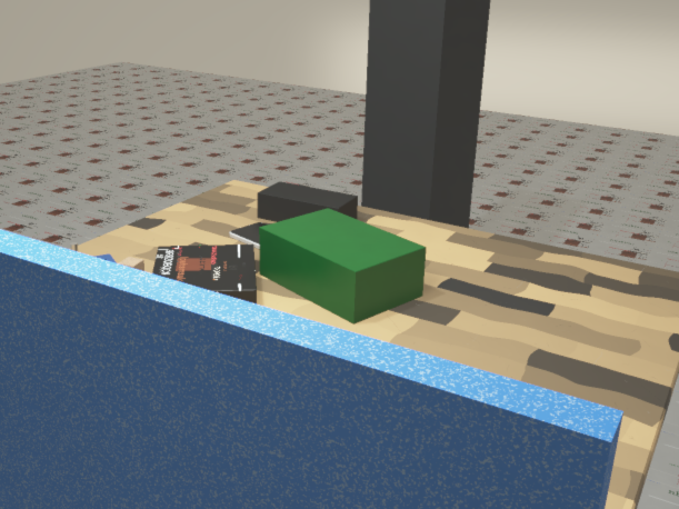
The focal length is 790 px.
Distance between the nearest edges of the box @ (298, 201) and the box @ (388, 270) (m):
0.076
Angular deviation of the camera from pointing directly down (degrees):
67
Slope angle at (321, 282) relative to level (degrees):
90
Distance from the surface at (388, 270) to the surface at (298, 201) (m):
0.319
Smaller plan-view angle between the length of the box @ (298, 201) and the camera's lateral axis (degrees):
27
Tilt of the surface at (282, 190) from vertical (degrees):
90
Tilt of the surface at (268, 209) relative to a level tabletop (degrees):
90
